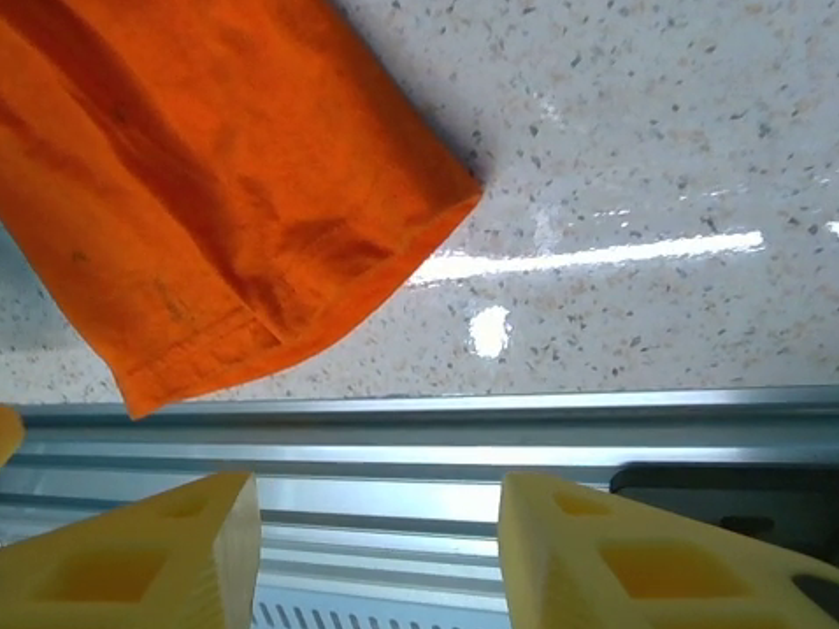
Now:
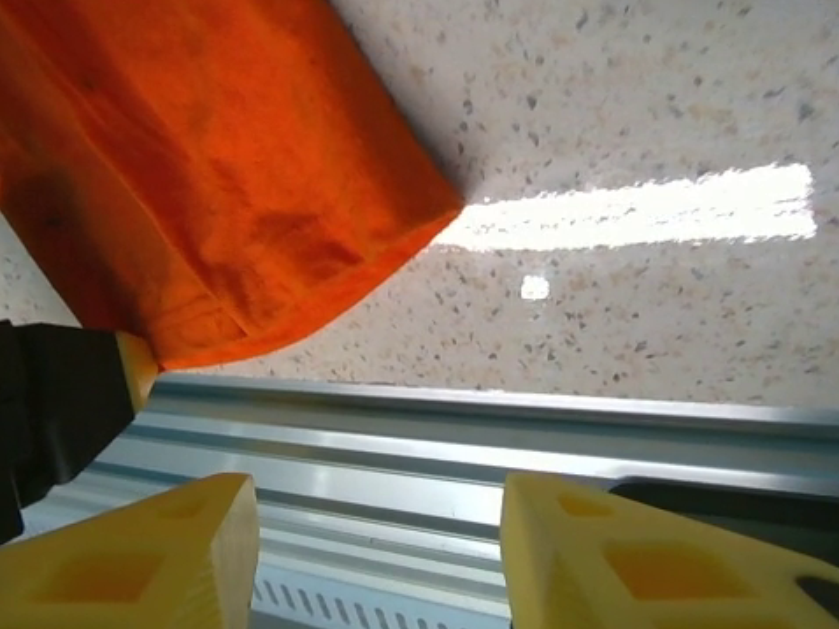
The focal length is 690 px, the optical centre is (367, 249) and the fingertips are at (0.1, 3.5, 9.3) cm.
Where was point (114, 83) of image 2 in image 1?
[144, 115]
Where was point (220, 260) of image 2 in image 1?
[252, 272]
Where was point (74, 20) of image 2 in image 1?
[104, 58]
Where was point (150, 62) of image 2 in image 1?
[178, 92]
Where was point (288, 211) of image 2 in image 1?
[315, 218]
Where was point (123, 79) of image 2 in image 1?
[153, 111]
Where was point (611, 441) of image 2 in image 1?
[610, 433]
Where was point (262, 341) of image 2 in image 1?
[292, 351]
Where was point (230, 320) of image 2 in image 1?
[265, 330]
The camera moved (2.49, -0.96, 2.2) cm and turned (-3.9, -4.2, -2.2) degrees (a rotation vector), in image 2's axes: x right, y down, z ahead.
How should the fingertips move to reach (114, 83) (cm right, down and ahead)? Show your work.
In image 1: (144, 115)
Lens distortion: small
Without the rotation = (144, 115) rotated by (3.9, 4.2, 2.2) degrees = (202, 61)
Parallax in x = 202 - 114 = 88 px
Pixels from centre = 202 - 367 = -165 px
Depth = (focal length · move right - pixels from centre · move ahead) / parallax = (690 · 2.49 - (-165) · 2.2) / 88 = (1718.1 - (-363)) / 88 = 2081.1 / 88 = 23.6 cm
Right of the camera = (x - centre x) · depth / focal length = (114 - 367) · 23.6 / 690 = -8.7 cm
Down from the camera = (y - centre y) · depth / focal length = (83 - 249) · 23.6 / 690 = -5.7 cm
Offset = (right, down, depth) - fingertips = (-8.7, -5.7, 23.6) - (0.1, 3.5, 9.3) = (-8.8, -9.2, 14.3) cm
Between the fingers? no
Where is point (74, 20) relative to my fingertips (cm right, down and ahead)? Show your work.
In image 1: (104, 58)
Lens distortion: small
Without the rotation = (104, 58) rotated by (3.9, 4.2, 2.2) degrees = (164, 3)
Parallax in x = 164 - 74 = 90 px
Pixels from centre = 164 - 367 = -203 px
Depth = (focal length · move right - pixels from centre · move ahead) / parallax = (690 · 2.49 - (-203) · 2.2) / 90 = (1718.1 - (-446.6)) / 90 = 2164.7 / 90 = 24.1 cm
Right of the camera = (x - centre x) · depth / focal length = (74 - 367) · 24.1 / 690 = -10.2 cm
Down from the camera = (y - centre y) · depth / focal length = (20 - 249) · 24.1 / 690 = -8.0 cm
Offset = (right, down, depth) - fingertips = (-10.2, -8.0, 24.1) - (0.1, 3.5, 9.3) = (-10.3, -11.5, 14.8) cm
Between the fingers? no
